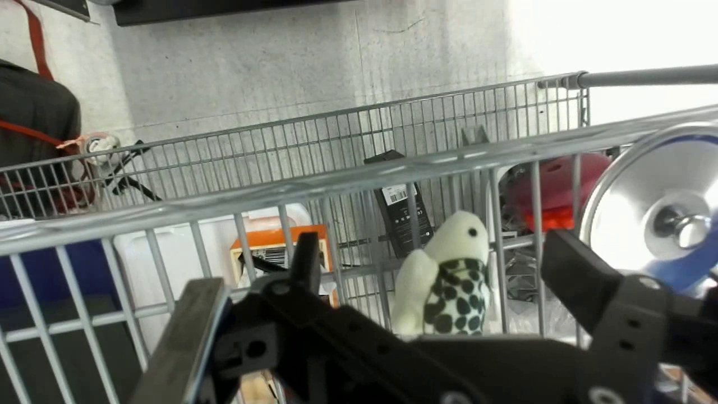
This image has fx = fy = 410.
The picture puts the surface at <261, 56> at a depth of 865 mm.
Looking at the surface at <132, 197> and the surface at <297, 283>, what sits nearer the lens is the surface at <297, 283>.
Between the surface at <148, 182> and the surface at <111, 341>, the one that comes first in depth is the surface at <111, 341>.
